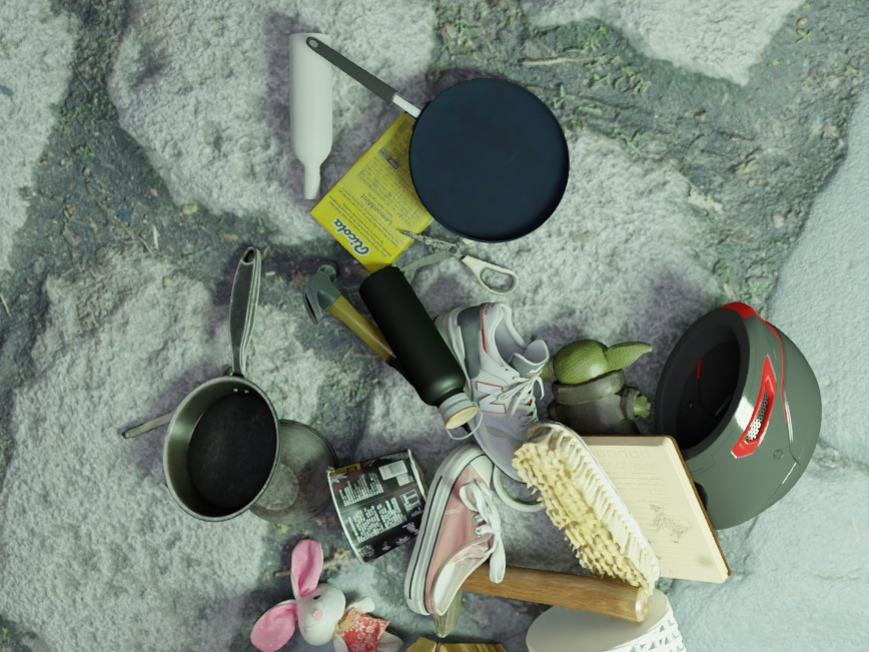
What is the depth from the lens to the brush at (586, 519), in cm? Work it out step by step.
Edge pixels: (530, 427), (647, 595)
True size parallel to the image plane ≈ 24.5 cm
Apparent size = √((647 − 530)² + (595 − 427)²) = 205 px
Focal length ≈ 920 px
Depth = focal length × true size / apparent size = 920 × 24.5 / 205 = 110.0 cm
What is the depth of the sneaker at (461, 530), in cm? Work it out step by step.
Edge pixels: (476, 444), (429, 615)
True size parallel to the image plane ≈ 21.6 cm
Apparent size = √((476 − 429)² + (615 − 444)²) = 177 px
Depth = focal length × true size / apparent size = 920 × 21.6 / 177 = 112.3 cm
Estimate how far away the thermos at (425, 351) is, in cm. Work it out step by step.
Edge pixels: (372, 272), (471, 432)
True size parallel to the image plane ≈ 22.8 cm
Apparent size = √((471 − 372)² + (432 − 272)²) = 188 px
Depth = focal length × true size / apparent size = 920 × 22.8 / 188 = 111.6 cm
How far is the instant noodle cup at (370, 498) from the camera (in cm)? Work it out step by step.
Edge pixels: (369, 458), (393, 549)
True size parallel to the image plane ≈ 12.0 cm
Apparent size = √((393 − 369)² + (549 − 458)²) = 94 px
Depth = focal length × true size / apparent size = 920 × 12.0 / 94 = 117.4 cm
